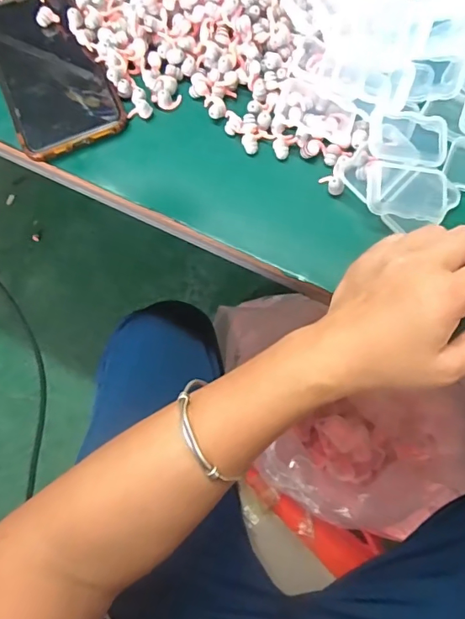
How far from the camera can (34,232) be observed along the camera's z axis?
110.4 cm

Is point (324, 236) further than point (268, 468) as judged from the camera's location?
No

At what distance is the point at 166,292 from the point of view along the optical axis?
1.106 meters

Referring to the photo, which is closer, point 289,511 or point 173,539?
point 173,539

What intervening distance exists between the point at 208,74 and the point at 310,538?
18.13 inches

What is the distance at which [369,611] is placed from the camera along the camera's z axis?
41.1 cm

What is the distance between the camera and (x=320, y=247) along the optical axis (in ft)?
1.079

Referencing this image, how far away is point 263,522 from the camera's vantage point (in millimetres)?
489

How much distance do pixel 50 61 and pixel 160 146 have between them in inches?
4.54

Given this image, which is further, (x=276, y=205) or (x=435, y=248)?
(x=276, y=205)

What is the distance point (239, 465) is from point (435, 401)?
0.588 meters

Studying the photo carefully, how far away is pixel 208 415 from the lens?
0.896 ft

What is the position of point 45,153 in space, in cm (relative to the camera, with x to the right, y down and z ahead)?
(-13.6, -11.4, 34.7)

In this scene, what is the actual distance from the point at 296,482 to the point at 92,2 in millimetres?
484

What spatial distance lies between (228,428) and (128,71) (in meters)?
0.284

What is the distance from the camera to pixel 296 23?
0.335m

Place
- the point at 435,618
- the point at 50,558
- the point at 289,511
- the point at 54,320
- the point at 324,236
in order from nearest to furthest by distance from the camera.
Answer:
the point at 50,558, the point at 324,236, the point at 435,618, the point at 289,511, the point at 54,320

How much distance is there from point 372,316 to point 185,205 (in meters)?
0.156

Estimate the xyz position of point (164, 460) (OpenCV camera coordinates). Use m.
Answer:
(-0.037, 0.083, 0.264)

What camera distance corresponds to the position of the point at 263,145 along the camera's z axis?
0.349m

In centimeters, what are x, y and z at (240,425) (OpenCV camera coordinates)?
(0.4, 6.4, 26.2)

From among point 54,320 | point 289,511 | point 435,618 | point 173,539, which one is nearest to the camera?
point 173,539

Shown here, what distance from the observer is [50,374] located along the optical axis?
109.4 cm
